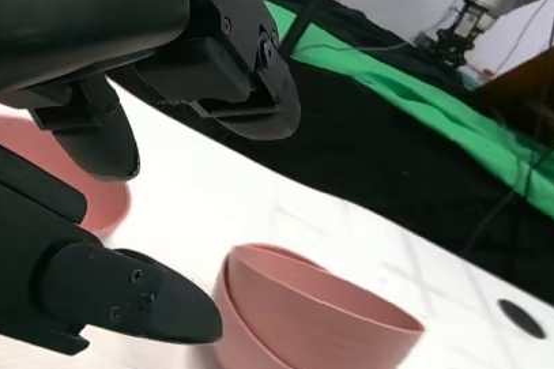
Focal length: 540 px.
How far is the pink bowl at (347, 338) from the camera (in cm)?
28.7
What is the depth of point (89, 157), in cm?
15.1
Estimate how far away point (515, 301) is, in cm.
65.3
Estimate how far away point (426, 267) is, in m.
0.615
